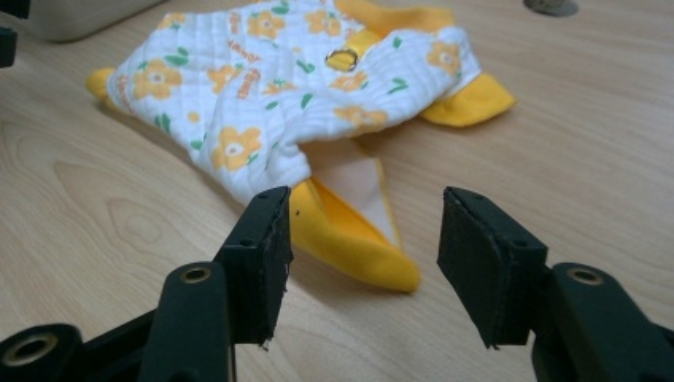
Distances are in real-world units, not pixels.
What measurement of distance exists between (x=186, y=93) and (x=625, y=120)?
0.953ft

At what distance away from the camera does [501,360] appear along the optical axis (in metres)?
0.14

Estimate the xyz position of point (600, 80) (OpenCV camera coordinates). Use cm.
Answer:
(19.8, -8.3, 25.8)

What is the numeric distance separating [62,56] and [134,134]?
0.14 m

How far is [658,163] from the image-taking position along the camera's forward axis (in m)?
0.21

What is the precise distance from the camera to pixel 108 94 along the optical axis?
0.766 feet

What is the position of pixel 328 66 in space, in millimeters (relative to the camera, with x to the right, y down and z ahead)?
(-6, -91, 252)

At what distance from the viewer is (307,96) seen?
196 millimetres

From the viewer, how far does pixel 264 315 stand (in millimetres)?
73

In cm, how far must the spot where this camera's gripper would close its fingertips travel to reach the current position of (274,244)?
4.1

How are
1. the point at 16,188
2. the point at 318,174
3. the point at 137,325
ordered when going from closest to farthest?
the point at 137,325, the point at 318,174, the point at 16,188

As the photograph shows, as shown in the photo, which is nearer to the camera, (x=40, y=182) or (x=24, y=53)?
(x=40, y=182)

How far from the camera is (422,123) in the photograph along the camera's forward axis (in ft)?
0.77

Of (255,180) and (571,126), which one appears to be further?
(571,126)

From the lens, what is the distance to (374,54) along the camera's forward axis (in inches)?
9.37

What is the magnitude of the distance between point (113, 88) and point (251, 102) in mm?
103

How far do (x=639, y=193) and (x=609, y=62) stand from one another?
137 mm

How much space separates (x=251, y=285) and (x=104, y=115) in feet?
0.80

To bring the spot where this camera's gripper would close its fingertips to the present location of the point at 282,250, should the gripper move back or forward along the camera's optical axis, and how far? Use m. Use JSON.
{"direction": "back", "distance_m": 0.025}

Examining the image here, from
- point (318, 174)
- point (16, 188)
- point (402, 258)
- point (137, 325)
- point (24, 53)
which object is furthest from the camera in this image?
point (24, 53)

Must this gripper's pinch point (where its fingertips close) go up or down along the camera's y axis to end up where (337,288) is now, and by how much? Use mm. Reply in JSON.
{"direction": "down", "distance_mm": 40}

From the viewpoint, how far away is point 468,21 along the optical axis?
1.039 feet

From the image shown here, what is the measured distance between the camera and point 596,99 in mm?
244

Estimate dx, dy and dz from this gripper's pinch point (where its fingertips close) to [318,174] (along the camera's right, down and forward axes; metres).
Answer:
(-0.018, -0.015, 0.074)

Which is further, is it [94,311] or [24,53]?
[24,53]

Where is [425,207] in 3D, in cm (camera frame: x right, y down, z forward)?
(4.9, 0.9, 19.1)

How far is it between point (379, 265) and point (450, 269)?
0.06 m
